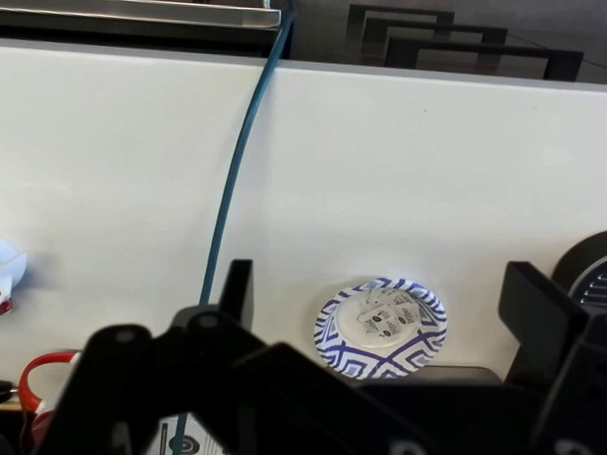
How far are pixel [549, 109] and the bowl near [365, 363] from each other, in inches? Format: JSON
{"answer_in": 13.4}
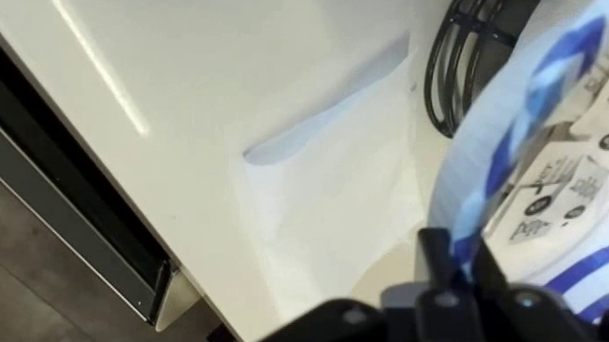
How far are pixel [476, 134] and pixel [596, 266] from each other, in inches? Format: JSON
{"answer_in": 3.8}
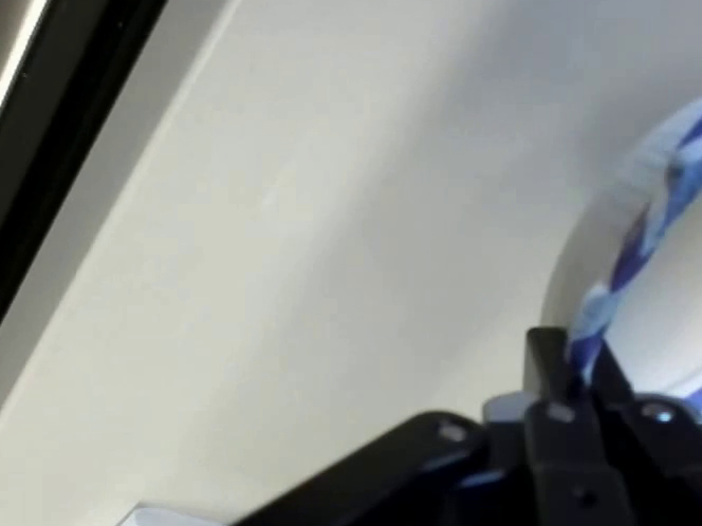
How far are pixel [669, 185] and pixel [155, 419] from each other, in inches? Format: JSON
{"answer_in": 8.1}
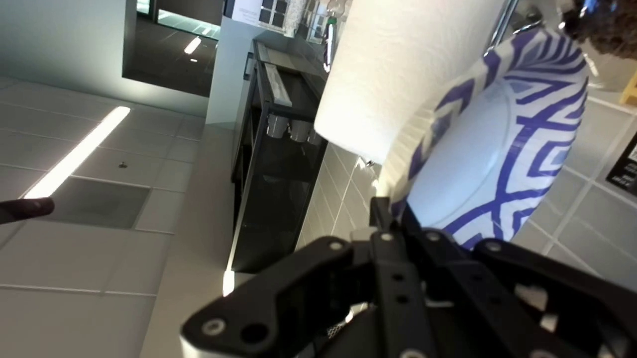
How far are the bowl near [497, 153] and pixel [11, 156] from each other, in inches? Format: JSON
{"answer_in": 154.8}
